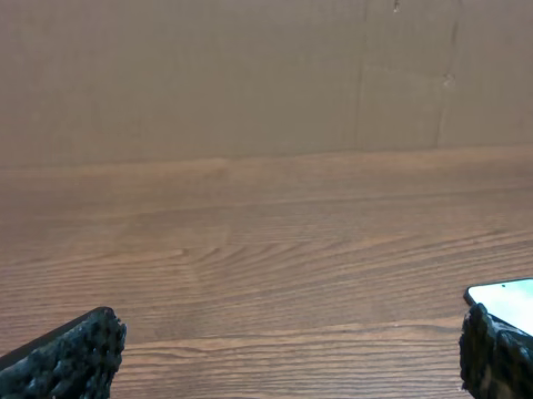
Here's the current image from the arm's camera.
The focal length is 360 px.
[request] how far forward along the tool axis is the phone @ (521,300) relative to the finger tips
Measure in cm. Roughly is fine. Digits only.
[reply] 17
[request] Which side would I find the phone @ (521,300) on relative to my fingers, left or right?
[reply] right
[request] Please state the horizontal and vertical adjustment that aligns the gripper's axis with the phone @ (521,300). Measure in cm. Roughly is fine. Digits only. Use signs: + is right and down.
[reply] [20, 15]
